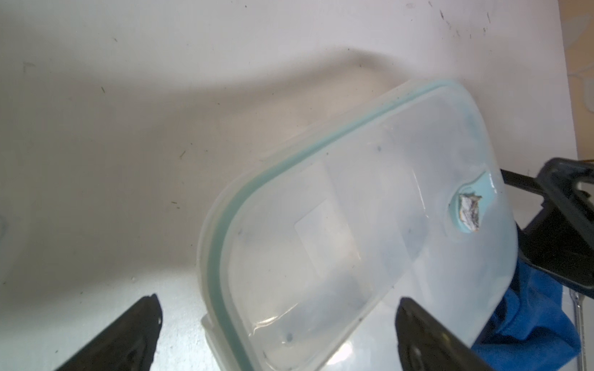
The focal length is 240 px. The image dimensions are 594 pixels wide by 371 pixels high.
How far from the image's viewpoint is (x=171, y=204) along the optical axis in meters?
0.133

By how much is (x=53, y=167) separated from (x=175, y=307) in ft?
0.301

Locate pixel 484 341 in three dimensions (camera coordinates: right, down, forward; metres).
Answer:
(0.185, 0.144, 0.262)

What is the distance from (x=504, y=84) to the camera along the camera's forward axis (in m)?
0.322

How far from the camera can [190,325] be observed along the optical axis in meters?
0.137

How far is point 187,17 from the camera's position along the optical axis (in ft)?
0.455

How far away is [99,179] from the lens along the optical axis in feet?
0.383

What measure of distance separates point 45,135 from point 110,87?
3.7 cm

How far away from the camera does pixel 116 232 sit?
12.0 cm

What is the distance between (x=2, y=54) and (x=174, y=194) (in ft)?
0.321

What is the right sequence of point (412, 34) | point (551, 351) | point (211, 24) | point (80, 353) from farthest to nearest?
point (551, 351)
point (412, 34)
point (211, 24)
point (80, 353)

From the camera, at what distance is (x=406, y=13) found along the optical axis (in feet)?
0.779

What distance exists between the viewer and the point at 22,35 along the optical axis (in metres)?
0.102

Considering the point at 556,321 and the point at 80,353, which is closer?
the point at 80,353

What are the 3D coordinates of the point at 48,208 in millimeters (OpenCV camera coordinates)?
(-120, 10, 107)

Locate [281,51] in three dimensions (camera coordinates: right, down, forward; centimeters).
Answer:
(-1.2, -9.0, 16.9)

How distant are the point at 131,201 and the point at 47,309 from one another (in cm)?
5.7

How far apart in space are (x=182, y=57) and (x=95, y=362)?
0.458 feet

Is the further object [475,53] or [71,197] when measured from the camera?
[475,53]

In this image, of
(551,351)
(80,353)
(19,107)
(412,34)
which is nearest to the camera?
(80,353)

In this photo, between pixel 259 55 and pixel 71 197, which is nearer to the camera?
pixel 71 197

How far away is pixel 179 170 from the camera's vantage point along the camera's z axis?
13.5 cm
